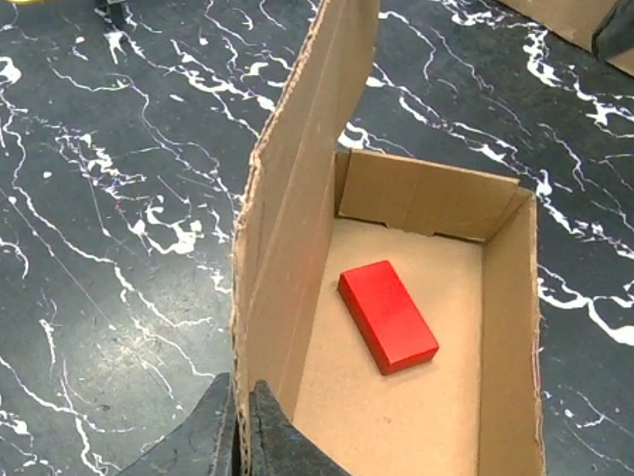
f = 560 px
Longest side of the red block — how long in cm? around 6 centimeters
Does the red block measure wider than 8 centimeters across? Write 1 for yes and 0 for no. 0
how far the red block located at 396,333 from the box located at 453,421
I need it in cm. around 5 centimeters
The box located at 453,421 — depth in cm? around 27 centimeters
